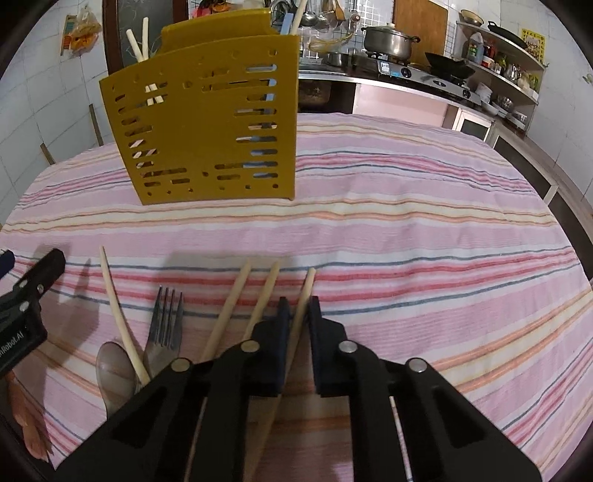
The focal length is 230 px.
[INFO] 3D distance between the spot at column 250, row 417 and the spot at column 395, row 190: 20.5 centimeters
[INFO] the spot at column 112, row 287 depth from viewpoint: 12.3 centimeters
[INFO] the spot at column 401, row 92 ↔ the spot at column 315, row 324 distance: 108.5 centimeters
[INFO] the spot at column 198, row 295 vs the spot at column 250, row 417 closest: The spot at column 250, row 417
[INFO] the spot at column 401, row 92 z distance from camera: 77.8 centimeters
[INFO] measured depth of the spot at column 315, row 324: 9.7 centimeters
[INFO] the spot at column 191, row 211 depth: 17.2 centimeters
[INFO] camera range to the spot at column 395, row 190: 19.3 centimeters
